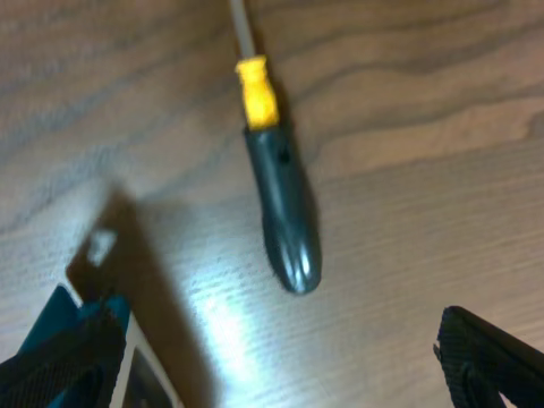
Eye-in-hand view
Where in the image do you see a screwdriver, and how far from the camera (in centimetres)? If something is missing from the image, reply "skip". column 282, row 215, 14.5cm
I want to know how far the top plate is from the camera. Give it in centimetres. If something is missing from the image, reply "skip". skip
